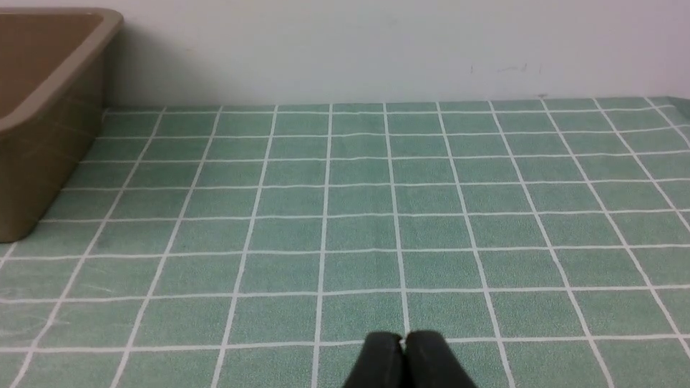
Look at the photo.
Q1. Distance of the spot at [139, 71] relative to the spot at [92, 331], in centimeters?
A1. around 28.9 cm

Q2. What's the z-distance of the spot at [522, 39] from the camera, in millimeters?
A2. around 558 mm

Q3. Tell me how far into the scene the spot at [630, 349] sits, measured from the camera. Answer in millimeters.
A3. around 331 mm

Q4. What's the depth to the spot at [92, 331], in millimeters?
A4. around 354 mm

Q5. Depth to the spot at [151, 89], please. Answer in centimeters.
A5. around 58.5 cm

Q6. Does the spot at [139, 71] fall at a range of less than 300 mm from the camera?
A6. no

